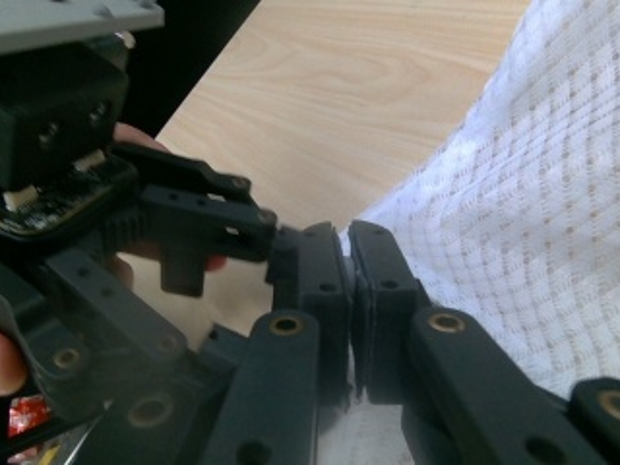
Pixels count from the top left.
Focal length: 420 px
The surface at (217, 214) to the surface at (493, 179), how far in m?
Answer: 0.102
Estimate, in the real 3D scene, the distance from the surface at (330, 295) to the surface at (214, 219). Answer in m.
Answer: 0.086
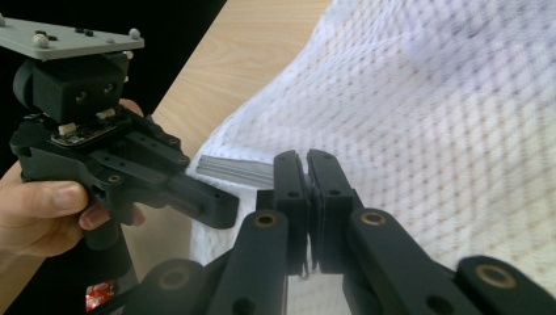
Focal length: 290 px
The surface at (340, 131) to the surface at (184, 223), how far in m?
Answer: 0.189
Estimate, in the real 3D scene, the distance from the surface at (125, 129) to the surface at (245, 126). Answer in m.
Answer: 0.066
